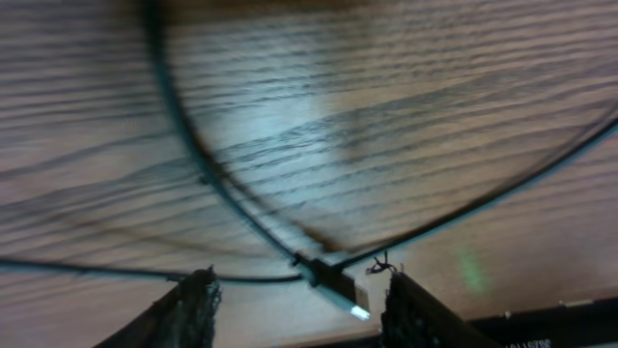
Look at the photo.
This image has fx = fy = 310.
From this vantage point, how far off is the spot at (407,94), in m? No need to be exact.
0.09 metres
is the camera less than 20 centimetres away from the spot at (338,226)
yes
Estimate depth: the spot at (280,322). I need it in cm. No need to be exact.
19 centimetres
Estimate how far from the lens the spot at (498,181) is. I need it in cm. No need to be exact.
12 centimetres
